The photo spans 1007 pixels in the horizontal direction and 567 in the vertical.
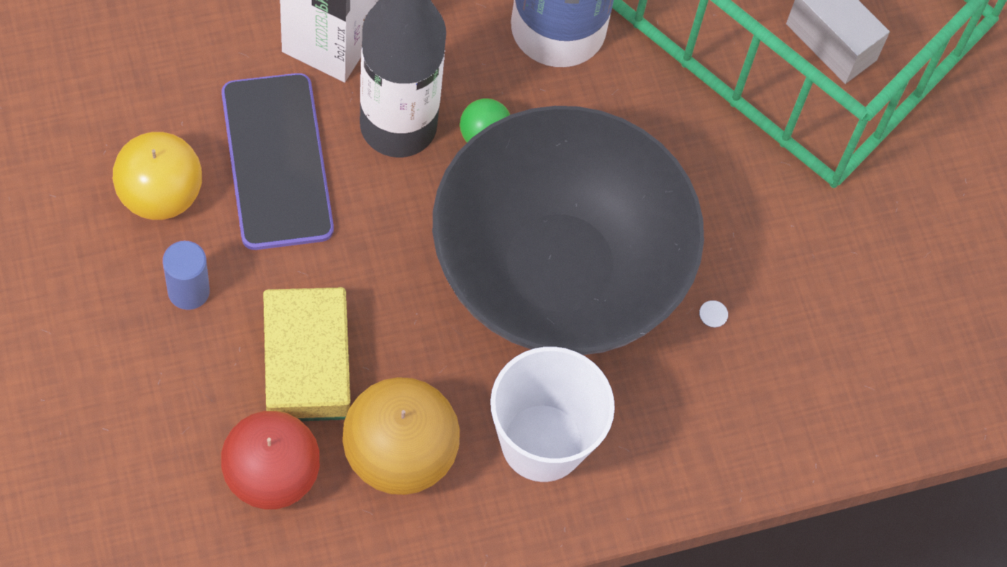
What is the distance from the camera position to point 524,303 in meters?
1.632

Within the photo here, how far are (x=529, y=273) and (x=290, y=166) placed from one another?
0.651ft

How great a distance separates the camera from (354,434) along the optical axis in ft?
4.988

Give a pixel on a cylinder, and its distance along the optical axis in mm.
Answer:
(186, 275), 1565 mm

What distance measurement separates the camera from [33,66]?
1688mm

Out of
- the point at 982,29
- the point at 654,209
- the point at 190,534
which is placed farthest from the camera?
the point at 982,29

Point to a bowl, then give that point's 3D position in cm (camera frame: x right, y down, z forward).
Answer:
[567,229], at (4.9, -4.1, 166.1)

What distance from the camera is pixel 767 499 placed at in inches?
62.54

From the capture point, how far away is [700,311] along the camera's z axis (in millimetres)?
1643

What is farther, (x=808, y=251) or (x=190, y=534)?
(x=808, y=251)

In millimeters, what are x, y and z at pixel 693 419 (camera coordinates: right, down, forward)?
(140, 100, 1610)

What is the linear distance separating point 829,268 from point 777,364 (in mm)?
91

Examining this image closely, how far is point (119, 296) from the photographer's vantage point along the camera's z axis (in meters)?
1.616

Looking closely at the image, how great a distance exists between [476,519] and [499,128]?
28.9 centimetres

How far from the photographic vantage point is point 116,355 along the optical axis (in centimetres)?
159.7

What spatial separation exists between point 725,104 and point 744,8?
90mm

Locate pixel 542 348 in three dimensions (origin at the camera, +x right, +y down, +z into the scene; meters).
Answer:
(0.028, 0.046, 1.539)

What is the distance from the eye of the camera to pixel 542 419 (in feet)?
5.238

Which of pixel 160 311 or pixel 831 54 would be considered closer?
pixel 160 311
